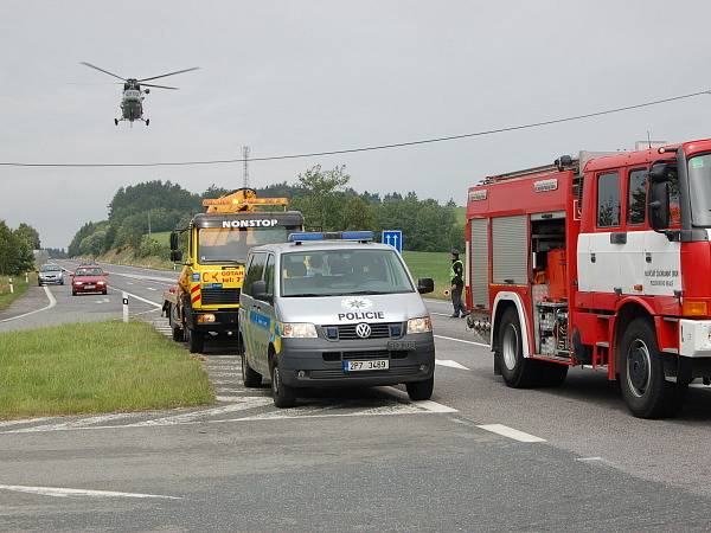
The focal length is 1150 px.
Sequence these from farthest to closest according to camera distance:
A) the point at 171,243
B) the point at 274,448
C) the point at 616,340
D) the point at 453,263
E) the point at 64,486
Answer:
the point at 453,263 > the point at 171,243 > the point at 616,340 > the point at 274,448 > the point at 64,486

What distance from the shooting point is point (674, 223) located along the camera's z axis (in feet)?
35.1

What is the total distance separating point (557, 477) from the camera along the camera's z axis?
8.25 meters

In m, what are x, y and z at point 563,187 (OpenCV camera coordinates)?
(2.35, -0.89, 13.03)

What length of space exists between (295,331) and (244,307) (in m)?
3.12

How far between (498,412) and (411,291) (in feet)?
6.13

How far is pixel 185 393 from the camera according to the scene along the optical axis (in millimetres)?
13703

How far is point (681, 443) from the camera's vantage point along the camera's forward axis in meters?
9.80

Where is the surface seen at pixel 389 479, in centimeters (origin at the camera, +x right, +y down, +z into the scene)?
(25, 155, 839)

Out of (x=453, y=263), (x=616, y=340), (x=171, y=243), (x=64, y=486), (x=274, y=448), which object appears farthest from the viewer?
(x=453, y=263)

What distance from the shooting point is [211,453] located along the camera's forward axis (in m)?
9.77

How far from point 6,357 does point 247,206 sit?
639cm

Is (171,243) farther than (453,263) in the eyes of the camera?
No

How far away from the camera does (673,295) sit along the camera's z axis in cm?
1073

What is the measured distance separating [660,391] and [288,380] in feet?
12.7

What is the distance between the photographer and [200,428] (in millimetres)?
11359

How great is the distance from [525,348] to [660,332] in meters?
3.24

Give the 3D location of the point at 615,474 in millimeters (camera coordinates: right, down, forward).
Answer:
(1888, 1509, 8367)

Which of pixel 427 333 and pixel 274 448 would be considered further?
pixel 427 333

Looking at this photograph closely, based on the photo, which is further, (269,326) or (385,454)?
(269,326)

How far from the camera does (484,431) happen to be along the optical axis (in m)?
10.7

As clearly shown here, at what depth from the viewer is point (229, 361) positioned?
1964cm

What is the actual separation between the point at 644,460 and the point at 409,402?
4501 mm
